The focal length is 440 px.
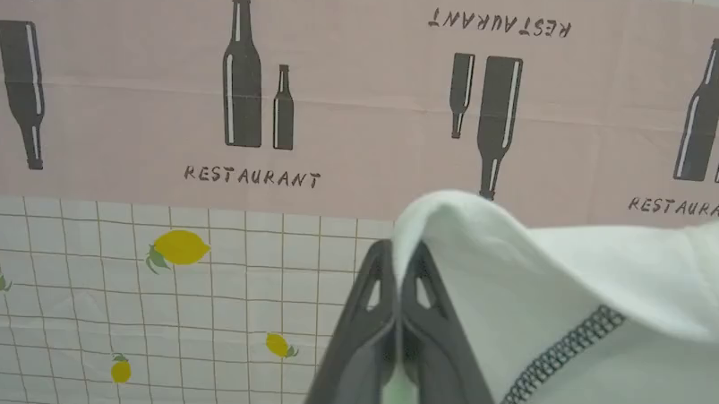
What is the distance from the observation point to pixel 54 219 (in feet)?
1.929

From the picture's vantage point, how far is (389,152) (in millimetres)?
560

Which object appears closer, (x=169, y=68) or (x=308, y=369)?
(x=169, y=68)

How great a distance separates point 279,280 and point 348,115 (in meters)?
0.241

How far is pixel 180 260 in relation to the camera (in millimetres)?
598

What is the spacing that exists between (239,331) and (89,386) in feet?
0.818

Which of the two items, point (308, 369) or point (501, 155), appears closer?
point (501, 155)

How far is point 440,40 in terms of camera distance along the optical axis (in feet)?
1.730

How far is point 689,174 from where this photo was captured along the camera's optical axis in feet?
1.828

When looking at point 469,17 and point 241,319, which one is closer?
point 469,17

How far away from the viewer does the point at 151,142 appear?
1.845 ft

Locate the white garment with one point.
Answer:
[688,382]

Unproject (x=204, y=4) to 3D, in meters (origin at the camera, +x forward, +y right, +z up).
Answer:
(0.523, -0.178, 0.228)

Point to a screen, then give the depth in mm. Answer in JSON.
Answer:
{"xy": [78, 184], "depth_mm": 576}

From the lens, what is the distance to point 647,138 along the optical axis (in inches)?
21.60

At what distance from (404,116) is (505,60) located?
0.139 m

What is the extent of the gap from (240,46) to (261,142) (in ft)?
0.376

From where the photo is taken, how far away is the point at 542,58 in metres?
0.529

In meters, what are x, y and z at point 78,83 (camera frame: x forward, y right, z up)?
(0.546, -0.339, 0.143)
